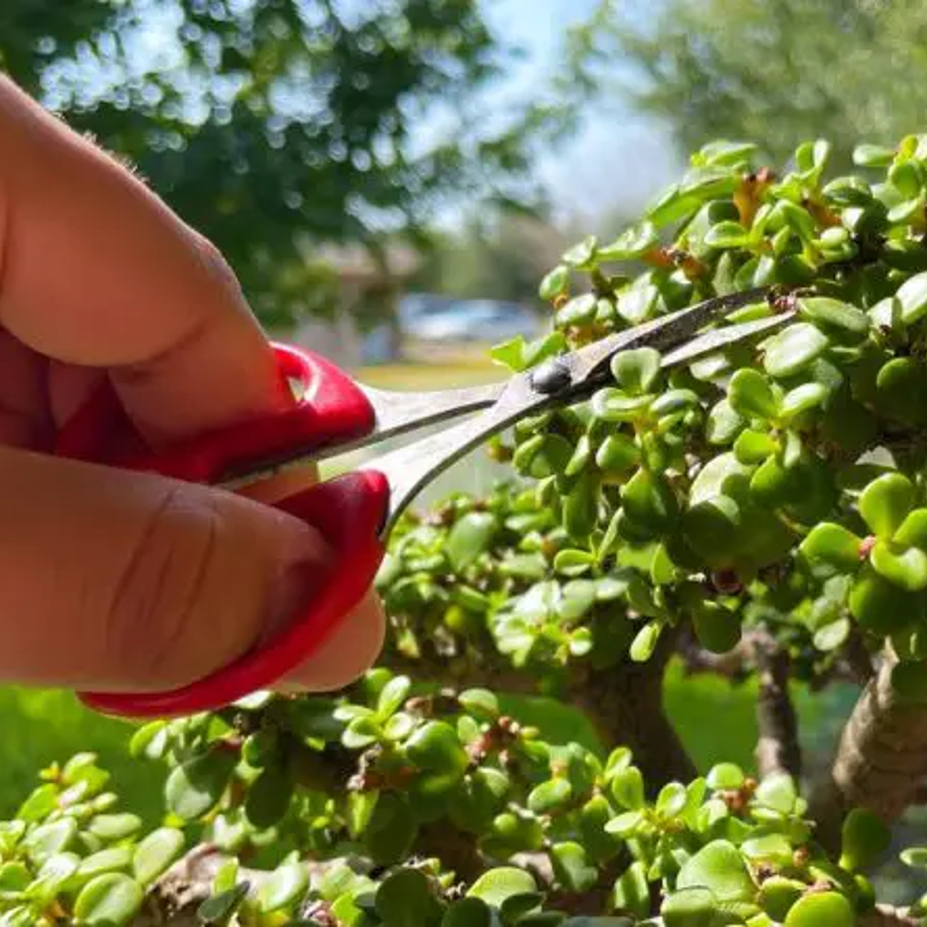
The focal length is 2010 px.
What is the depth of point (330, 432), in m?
0.323
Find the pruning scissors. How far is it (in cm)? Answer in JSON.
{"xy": [380, 482], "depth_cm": 30.3}
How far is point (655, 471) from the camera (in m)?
0.295
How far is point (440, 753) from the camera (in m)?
0.336
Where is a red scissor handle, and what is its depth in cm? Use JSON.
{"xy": [317, 507], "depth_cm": 30.3}
